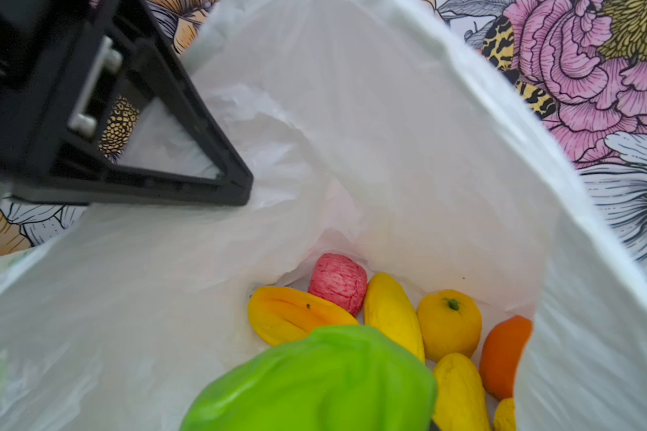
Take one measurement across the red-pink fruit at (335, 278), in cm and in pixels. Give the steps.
True span ≈ 5.7 cm
Edges: (315, 268), (364, 294)
Span in pixels = sqrt((364 - 315)^2 + (294 - 268)^2) = 55 px
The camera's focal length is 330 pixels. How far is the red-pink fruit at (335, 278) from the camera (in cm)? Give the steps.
Depth = focal length * true span / span in pixels = 330 * 5.7 / 55 = 34.2 cm
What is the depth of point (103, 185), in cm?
10.2
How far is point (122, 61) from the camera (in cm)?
10.2
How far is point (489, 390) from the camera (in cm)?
27.8
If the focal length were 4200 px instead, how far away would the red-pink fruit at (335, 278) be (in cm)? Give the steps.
Depth = focal length * true span / span in pixels = 4200 * 5.7 / 55 = 435.3 cm
